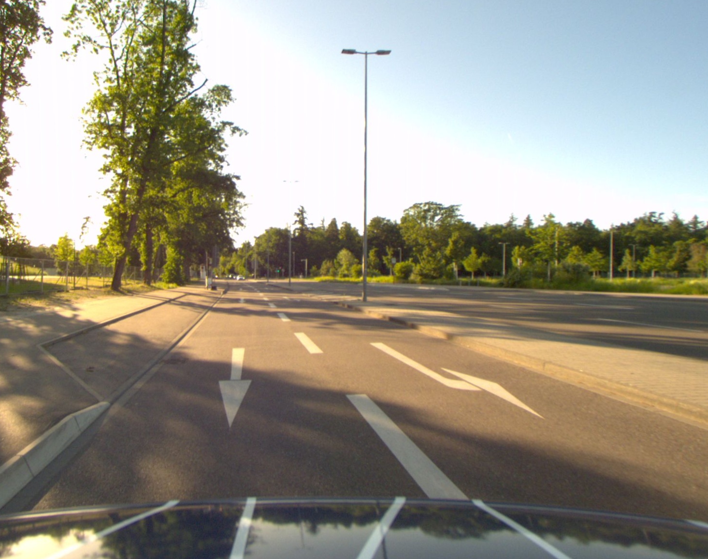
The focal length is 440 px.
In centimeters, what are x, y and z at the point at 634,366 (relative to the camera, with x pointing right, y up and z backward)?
(402, -130, -783)

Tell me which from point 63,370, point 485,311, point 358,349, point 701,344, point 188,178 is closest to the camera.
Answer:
point 63,370

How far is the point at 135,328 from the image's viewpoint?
39.7 ft

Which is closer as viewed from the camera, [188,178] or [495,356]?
[495,356]

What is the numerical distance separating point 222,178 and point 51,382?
3401 cm

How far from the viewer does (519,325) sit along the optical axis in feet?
46.6

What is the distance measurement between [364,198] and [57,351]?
53.1ft

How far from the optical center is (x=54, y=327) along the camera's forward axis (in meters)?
10.6

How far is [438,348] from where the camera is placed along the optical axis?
32.0 ft

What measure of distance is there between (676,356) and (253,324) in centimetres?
1008

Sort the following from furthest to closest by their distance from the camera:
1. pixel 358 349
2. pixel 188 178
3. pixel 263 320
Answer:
pixel 188 178 > pixel 263 320 > pixel 358 349

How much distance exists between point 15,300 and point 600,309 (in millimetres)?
24495

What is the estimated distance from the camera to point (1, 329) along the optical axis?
9398 mm

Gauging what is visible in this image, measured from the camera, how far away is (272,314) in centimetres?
1748

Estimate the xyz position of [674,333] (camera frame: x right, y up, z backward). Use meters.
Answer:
(7.27, -1.28, -12.56)

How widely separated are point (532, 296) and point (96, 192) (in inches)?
1116

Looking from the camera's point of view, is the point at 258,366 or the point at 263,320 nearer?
the point at 258,366

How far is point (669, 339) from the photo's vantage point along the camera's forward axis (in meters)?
11.6

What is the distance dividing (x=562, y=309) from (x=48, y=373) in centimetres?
1793

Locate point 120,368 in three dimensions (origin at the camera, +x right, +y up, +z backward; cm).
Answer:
(-428, -163, -729)

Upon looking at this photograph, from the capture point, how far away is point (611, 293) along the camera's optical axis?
29.4 meters

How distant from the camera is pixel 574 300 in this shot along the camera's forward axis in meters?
25.0

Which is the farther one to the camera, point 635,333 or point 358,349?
point 635,333
